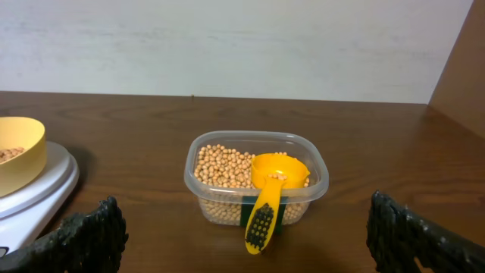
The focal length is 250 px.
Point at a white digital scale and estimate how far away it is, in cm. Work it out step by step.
Pixel: (29, 205)
Edges: (17, 190), (51, 217)
Apparent size = sqrt((51 - 17)^2 + (217 - 190)^2) = 43 px
True size ≈ 4.5 cm
Distance from the camera = focal length * true size / apparent size = 250 * 4.5 / 43 = 26.2 cm
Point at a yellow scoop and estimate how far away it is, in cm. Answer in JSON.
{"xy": [271, 165], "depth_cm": 30.6}
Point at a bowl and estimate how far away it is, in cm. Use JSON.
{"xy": [23, 130], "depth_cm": 30.8}
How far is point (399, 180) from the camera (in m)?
0.386
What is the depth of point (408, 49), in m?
0.597
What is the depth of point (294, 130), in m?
0.500
